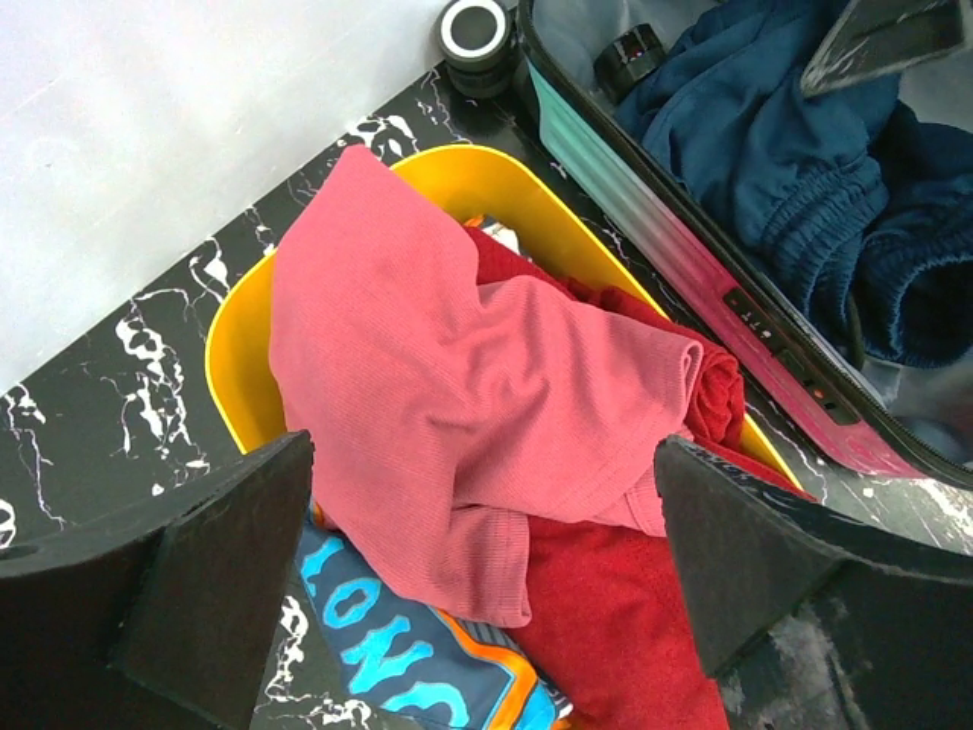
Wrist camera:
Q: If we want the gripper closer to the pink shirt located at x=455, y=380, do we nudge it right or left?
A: left
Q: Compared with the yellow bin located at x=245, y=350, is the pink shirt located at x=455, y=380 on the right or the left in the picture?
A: right
